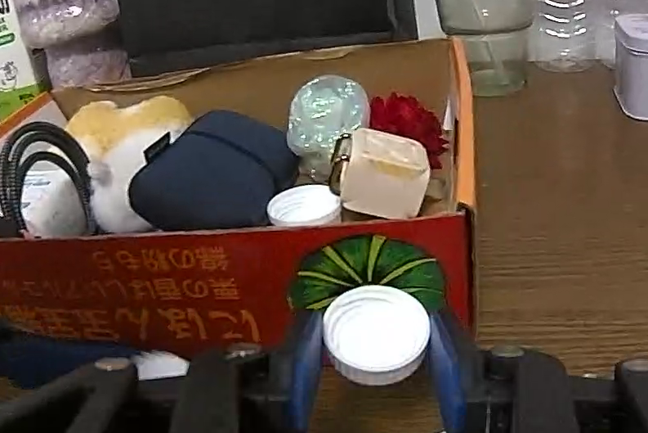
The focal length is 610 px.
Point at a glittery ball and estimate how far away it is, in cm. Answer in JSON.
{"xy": [326, 110], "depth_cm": 35.6}
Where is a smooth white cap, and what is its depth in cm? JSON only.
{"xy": [377, 333], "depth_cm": 13.1}
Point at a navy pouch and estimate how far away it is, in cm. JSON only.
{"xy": [212, 180], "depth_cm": 30.7}
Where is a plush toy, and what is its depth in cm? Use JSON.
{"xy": [122, 135], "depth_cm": 36.6}
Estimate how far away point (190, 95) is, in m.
0.43
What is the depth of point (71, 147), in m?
0.32
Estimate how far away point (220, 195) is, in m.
0.30
